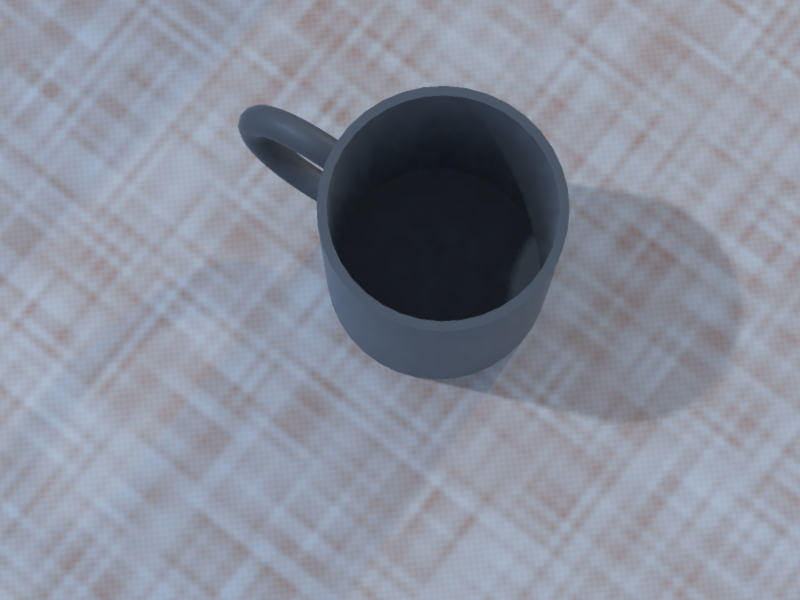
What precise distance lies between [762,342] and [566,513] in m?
0.088

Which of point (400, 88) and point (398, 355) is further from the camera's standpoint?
point (400, 88)

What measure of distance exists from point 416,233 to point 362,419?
0.214 feet

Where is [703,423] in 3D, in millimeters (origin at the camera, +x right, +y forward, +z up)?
(101, 663, -41)

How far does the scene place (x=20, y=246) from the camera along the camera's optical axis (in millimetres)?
675

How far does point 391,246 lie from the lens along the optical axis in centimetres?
67.1

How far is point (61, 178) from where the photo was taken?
680 millimetres

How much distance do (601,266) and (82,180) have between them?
0.179 m

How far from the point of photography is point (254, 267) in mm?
673

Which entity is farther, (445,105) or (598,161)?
(598,161)

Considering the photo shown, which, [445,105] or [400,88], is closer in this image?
[445,105]

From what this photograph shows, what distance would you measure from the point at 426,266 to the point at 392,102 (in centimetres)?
8.9

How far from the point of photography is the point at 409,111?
23.88 inches

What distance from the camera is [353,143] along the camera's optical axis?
1.969 feet

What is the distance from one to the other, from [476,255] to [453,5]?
90mm

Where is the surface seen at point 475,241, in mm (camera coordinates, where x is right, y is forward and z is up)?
(25, 671, 20)

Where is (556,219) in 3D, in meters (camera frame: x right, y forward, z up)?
(0.047, 0.600, 0.024)

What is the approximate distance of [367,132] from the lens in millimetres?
604

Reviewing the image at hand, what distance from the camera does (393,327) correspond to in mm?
591

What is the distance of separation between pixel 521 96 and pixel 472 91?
9.2cm

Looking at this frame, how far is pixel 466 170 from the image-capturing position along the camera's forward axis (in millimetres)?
673
